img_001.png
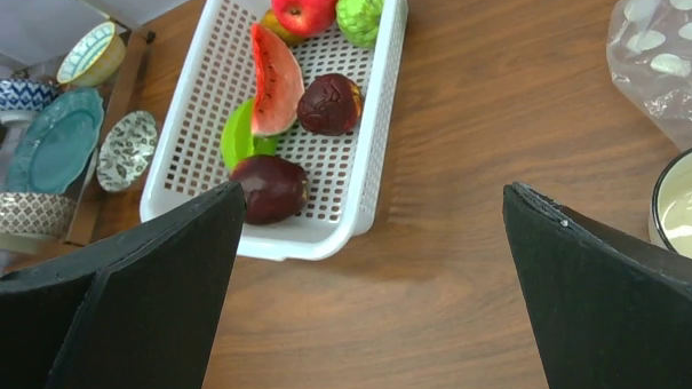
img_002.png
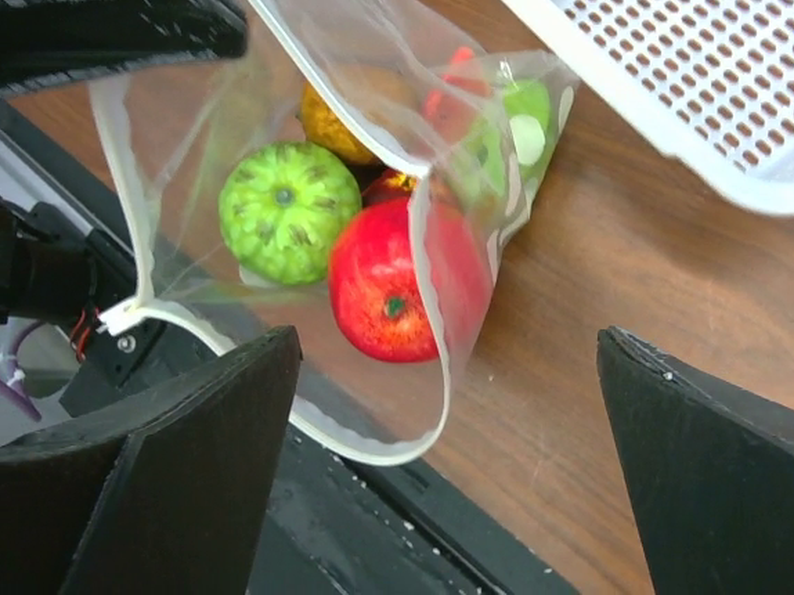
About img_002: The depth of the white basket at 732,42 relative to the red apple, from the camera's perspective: farther.
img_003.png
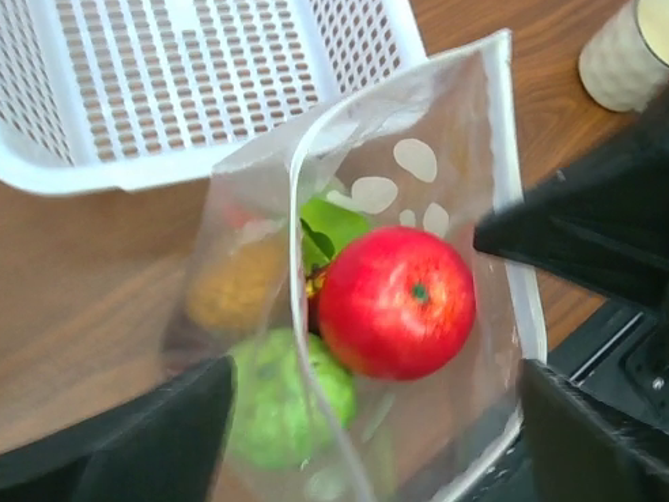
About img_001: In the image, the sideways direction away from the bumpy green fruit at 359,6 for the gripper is right.
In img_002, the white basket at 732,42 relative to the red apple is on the right.
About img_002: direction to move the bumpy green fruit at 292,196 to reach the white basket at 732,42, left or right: right
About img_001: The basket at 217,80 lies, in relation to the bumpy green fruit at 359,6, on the left side of it in the image.
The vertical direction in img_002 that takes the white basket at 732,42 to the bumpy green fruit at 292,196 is down.
